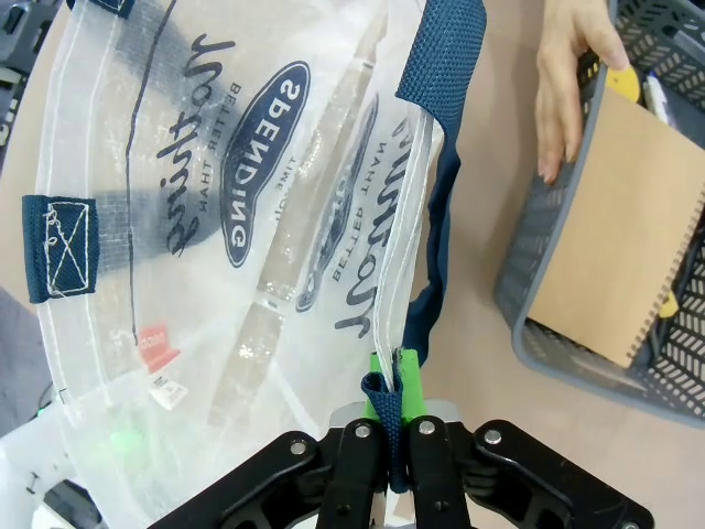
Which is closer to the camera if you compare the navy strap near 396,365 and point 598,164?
The navy strap near 396,365 is the nearer one.
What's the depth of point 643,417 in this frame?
14.1 in.
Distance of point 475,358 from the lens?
That's 14.4 in.
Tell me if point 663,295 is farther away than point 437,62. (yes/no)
yes
